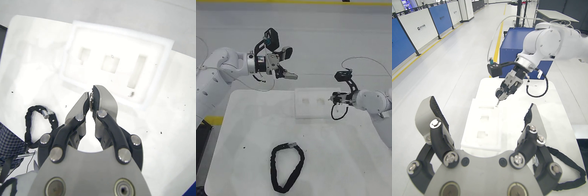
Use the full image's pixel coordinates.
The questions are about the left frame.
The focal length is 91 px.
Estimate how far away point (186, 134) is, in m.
0.261
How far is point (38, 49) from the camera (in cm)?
39.1
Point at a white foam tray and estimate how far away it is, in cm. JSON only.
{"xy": [165, 58], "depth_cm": 23.7}
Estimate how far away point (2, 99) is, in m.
0.489
